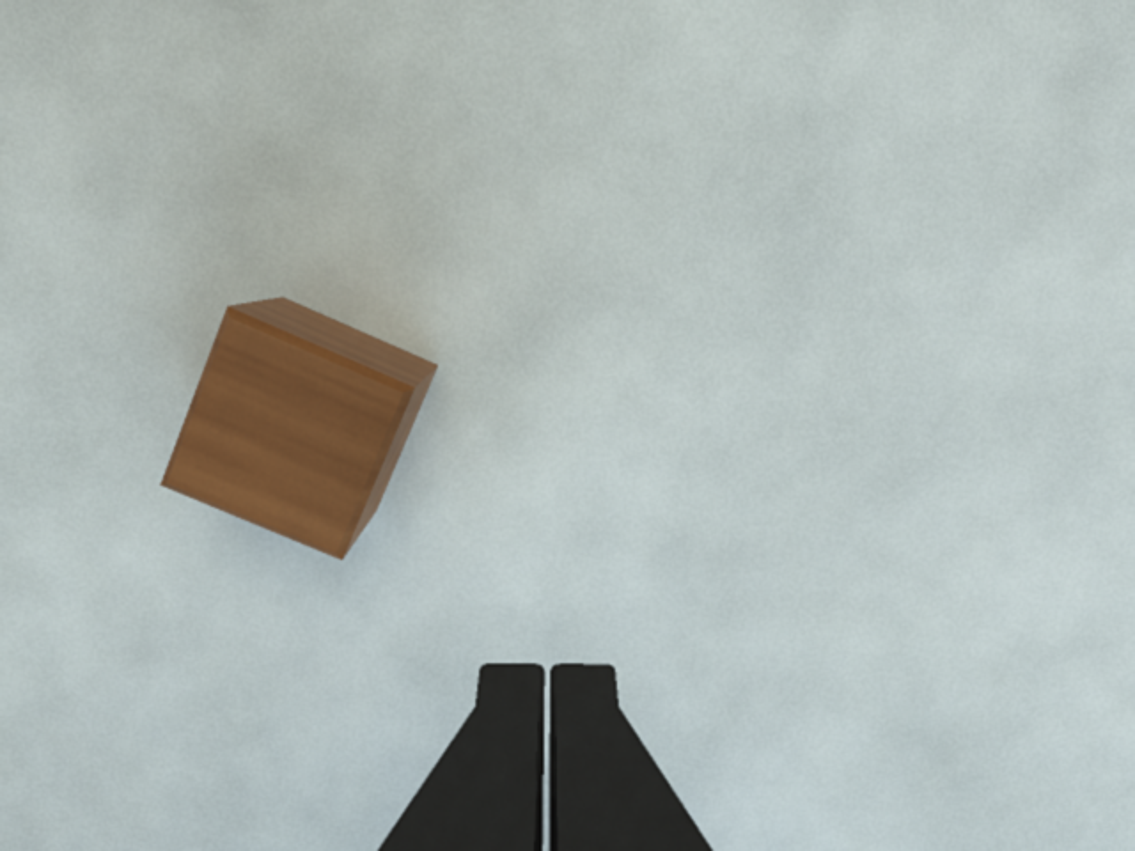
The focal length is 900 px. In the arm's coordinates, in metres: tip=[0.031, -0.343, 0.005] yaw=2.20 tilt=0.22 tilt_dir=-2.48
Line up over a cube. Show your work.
Cube: at (297, 422)
Spot straight below the gripper: (550, 556)
Error right in the picture ≈ -0.045 m
Error up in the picture ≈ 0.037 m
Picture right, in the arm's axes = (cos(yaw), sin(yaw)) = (cos(2.20), sin(2.20)) = (-0.589, 0.808)
Picture up, in the arm's axes = (-sin(yaw), cos(yaw)) = (-0.808, -0.589)
Move = error right · picture right + error up · picture up = -0.045 · (-0.589, 0.808) + 0.037 · (-0.808, -0.589) = (-0.003, -0.058) m
New position = tip + move = (0.031, -0.343) + (-0.003, -0.058) = (0.028, -0.401) m
Distance to move = √((-0.003)² + (-0.058)²) = 0.058 m
Lined up already (within 0.02 m)? 0.058 ≥ 0.02, so no
